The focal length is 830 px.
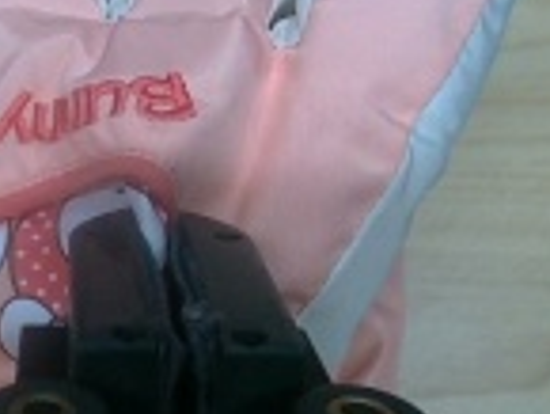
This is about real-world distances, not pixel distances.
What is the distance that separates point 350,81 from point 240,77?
0.016 metres

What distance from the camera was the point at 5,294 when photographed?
107 mm

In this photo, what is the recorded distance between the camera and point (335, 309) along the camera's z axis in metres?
0.121

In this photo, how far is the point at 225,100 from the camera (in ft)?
0.370

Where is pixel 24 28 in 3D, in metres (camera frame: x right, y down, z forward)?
(-0.037, -0.027, 0.120)

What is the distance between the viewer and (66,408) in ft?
0.227

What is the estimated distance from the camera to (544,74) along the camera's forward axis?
238 millimetres

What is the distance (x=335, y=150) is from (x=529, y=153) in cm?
11.6

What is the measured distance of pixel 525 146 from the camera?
224mm

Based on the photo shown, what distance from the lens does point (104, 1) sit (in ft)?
0.413

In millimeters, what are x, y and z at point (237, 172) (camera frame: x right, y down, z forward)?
(-6, -5, 118)

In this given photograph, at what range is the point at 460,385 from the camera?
184 millimetres

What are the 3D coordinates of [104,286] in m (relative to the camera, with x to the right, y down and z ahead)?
(-0.018, 0.008, 0.085)

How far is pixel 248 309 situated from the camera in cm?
8.4

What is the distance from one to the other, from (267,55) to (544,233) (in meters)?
0.111

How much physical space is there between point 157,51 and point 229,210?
24 millimetres

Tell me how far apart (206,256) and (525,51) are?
17.1 cm
